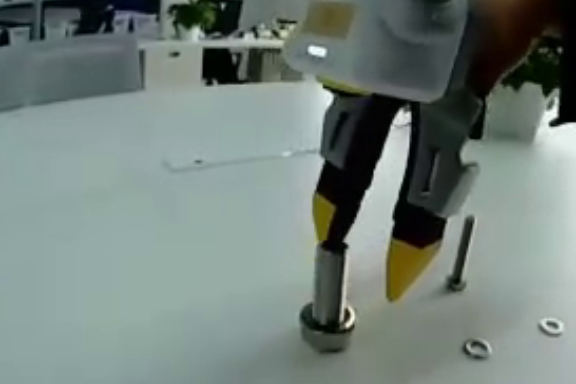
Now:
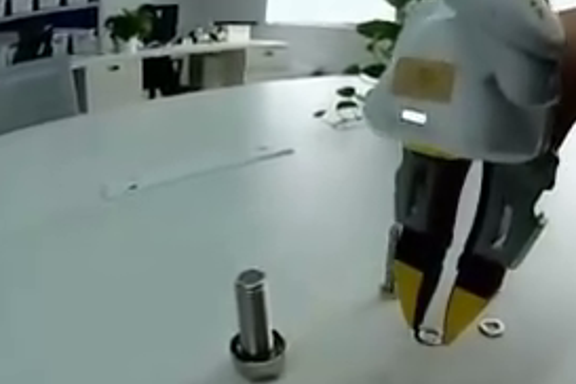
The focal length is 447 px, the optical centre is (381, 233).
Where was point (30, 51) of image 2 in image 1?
[90, 28]
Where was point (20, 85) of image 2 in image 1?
[76, 58]
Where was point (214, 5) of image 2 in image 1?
[279, 3]
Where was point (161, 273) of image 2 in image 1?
[227, 242]
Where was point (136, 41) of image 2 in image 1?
[197, 30]
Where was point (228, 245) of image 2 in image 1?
[296, 225]
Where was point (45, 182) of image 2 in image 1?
[107, 148]
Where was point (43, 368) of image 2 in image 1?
[98, 318]
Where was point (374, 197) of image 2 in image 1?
hidden
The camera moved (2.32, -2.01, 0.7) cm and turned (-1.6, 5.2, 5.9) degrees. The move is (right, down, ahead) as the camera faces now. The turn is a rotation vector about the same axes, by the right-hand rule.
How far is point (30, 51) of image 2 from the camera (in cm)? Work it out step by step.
Match in image 1: (90, 28)
Lens distortion: too large to triangulate
Depth by eye ~ 257.8 cm
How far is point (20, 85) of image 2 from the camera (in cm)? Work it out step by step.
Match in image 1: (76, 58)
Lens distortion: too large to triangulate
Depth by eye ~ 72.8 cm
